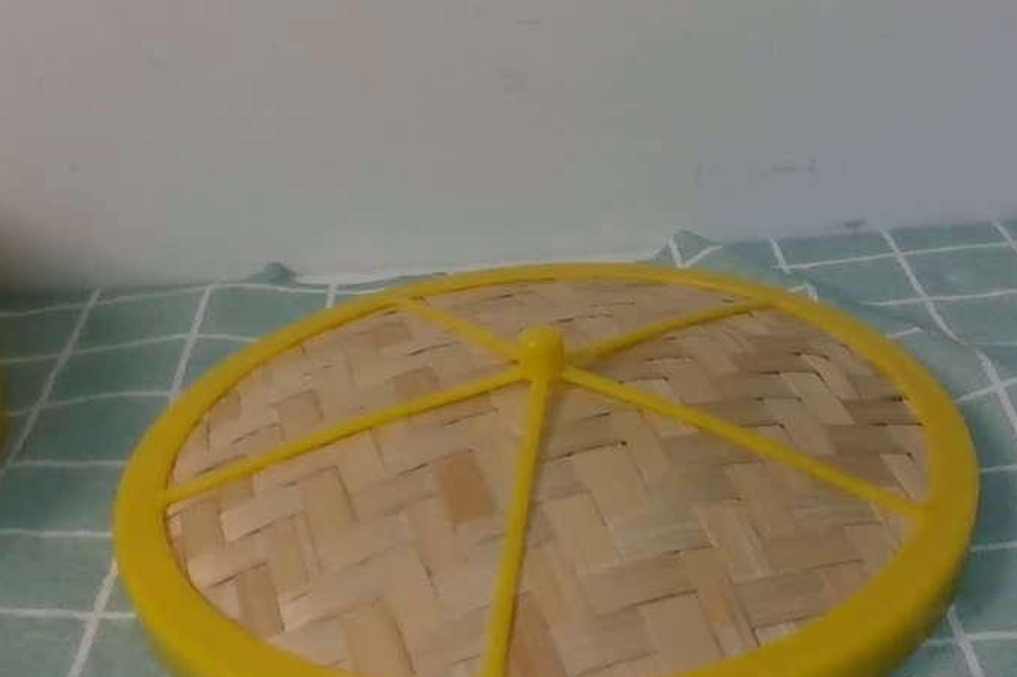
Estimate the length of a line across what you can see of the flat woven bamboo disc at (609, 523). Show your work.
True size ~ 22.7 cm
Opposite edges: (116, 555), (976, 500)
Apparent size = sqrt((976 - 116)**2 + (555 - 500)**2) = 862 px
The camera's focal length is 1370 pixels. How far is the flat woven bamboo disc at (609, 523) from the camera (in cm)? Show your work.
Depth = focal length * true size / apparent size = 1370 * 22.7 / 862 = 36.1 cm
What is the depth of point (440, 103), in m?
0.507
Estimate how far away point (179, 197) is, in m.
0.518
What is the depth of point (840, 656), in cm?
31.8
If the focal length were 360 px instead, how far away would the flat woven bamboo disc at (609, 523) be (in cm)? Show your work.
Depth = focal length * true size / apparent size = 360 * 22.7 / 862 = 9.5 cm
